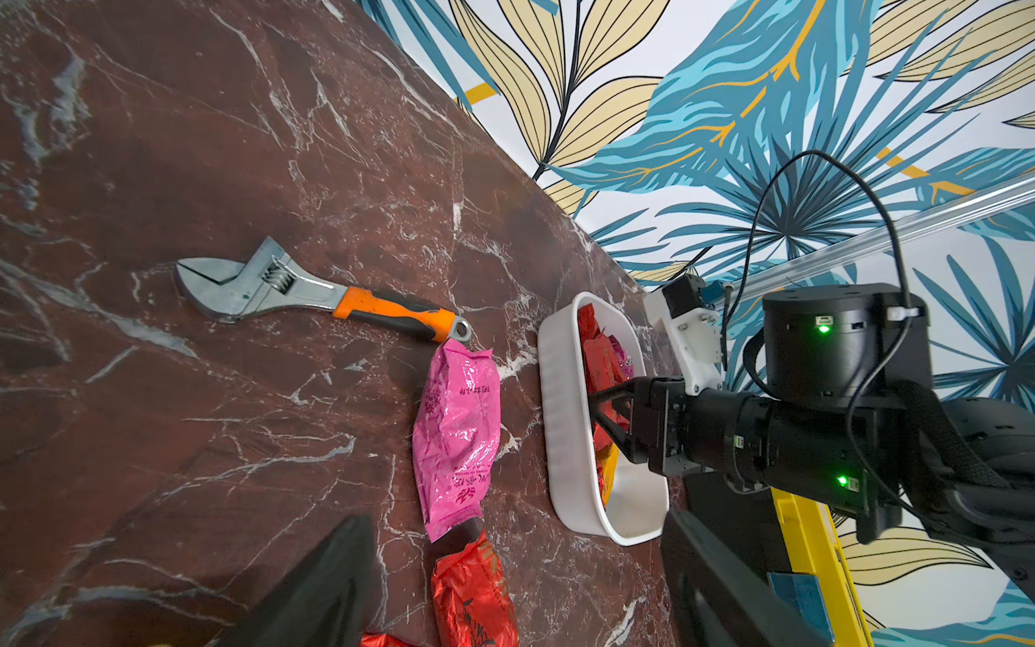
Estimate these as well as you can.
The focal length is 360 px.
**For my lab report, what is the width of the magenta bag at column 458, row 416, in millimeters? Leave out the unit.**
62

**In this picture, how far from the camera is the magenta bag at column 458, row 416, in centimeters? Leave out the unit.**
27

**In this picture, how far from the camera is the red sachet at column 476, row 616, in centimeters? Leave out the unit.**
25

